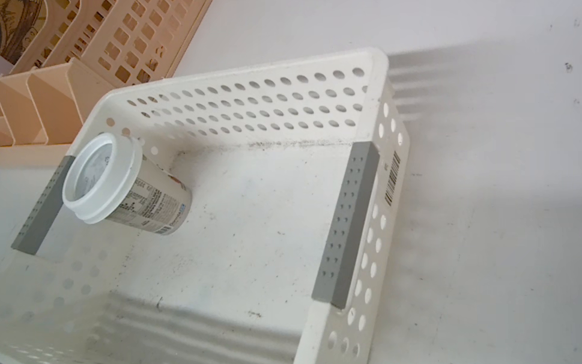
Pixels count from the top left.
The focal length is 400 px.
Seen from the camera, the surface at column 245, row 305 lies at a depth of 31.1 centimetres.
As for the surface at column 117, row 97 and the surface at column 314, row 211, the farther away is the surface at column 117, row 97.
The actual distance between the surface at column 314, row 211 and the surface at column 245, row 305 is close to 8.2 centimetres.
Measured from the camera, the farther of the surface at column 528, row 189 and the surface at column 196, row 151 is the surface at column 196, row 151.
In this photo, of the surface at column 121, row 104 and the surface at column 236, row 15, the one closer to the camera is the surface at column 121, row 104.
Measured point to point, the surface at column 121, row 104 and the surface at column 528, row 189 are 36.4 centimetres apart.
